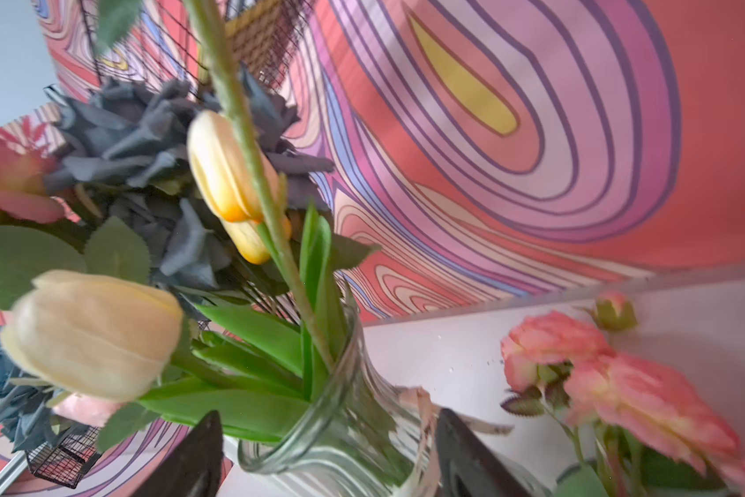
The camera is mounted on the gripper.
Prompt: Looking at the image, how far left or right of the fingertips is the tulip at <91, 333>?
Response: Best guess: 72 mm to the left.

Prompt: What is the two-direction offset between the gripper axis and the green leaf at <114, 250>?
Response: Jog 115 mm to the left and 21 mm up.

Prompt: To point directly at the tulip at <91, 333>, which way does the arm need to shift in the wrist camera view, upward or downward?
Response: That's a move up.

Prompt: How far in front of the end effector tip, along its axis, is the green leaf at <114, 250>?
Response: The green leaf at <114, 250>: 78 mm.

